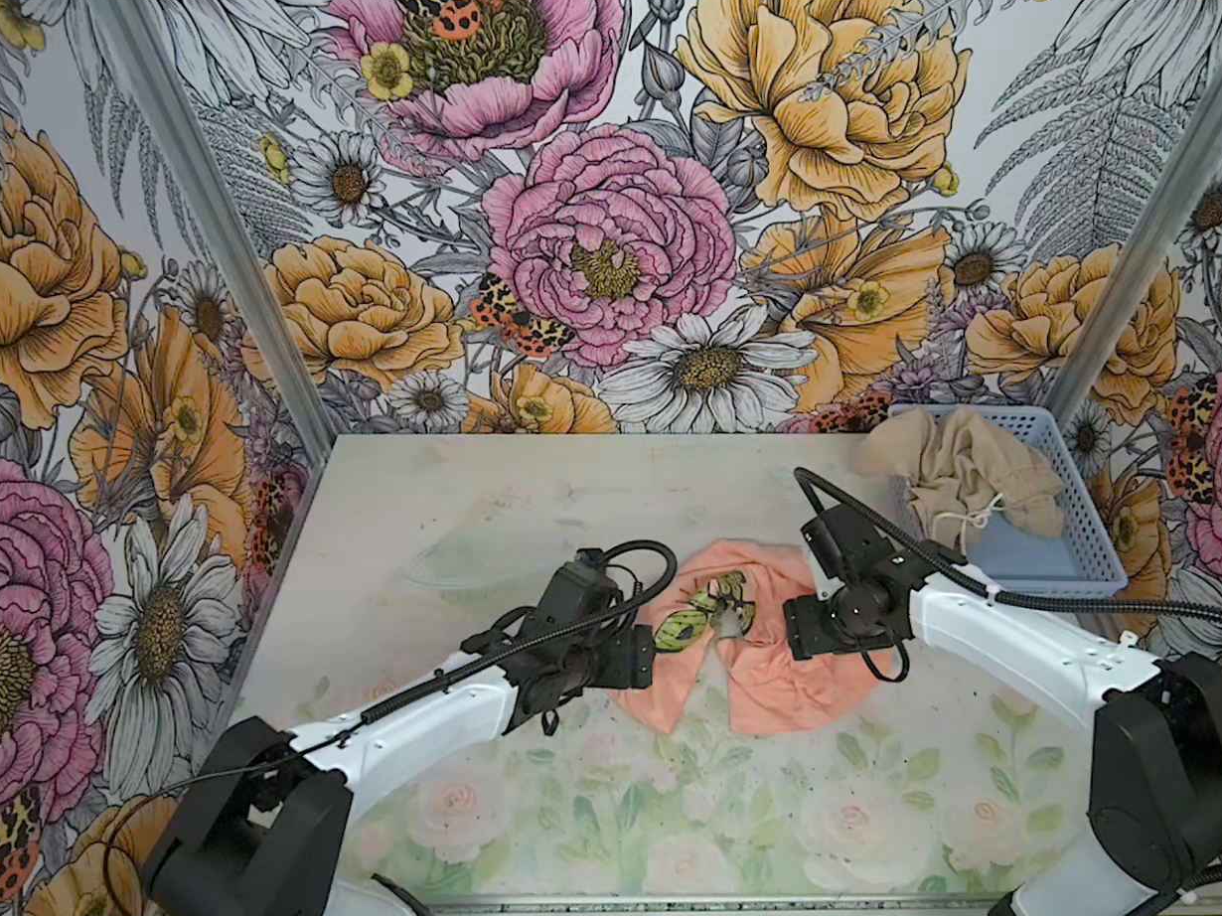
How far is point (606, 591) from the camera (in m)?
0.70
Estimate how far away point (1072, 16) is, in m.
0.81
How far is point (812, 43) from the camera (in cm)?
83.6
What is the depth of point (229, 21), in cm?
81.2
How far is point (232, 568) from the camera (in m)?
1.02
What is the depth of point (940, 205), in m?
0.97
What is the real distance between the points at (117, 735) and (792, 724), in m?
0.75
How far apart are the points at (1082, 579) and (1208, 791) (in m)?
0.62
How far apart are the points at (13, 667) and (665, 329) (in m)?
0.84
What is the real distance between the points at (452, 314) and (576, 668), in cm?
61.2
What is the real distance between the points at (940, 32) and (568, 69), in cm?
41.2
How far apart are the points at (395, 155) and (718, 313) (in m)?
0.47
